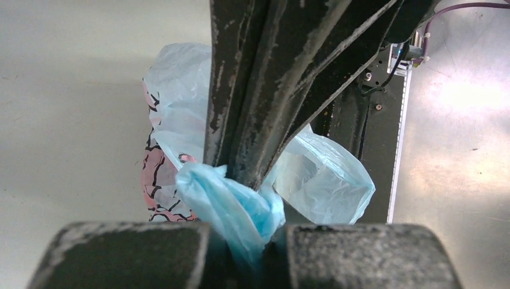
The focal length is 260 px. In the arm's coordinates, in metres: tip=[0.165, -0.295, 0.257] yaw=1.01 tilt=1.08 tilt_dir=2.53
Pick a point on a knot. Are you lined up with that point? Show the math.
Knot: pixel (231, 201)
Going straight down, the gripper lands at: (253, 177)
Offset right in the image ≈ -0.012 m
Offset up in the image ≈ -0.012 m
Image right, in the arm's axes = (cos(yaw), sin(yaw)) = (cos(1.01), sin(1.01)) = (0.532, 0.847)
Image up, in the arm's axes = (-sin(yaw), cos(yaw)) = (-0.847, 0.532)
Move = offset right · image right + offset up · image up = -0.012 · (0.532, 0.847) + (-0.012) · (-0.847, 0.532) = (0.004, -0.017) m
Target = tip + move = (0.165, -0.295) + (0.004, -0.017) = (0.169, -0.312) m
Distance to move = √(0.004² + (-0.017)²) = 0.017 m
Lined up (within 0.02 m)? 0.017 < 0.02, so yes
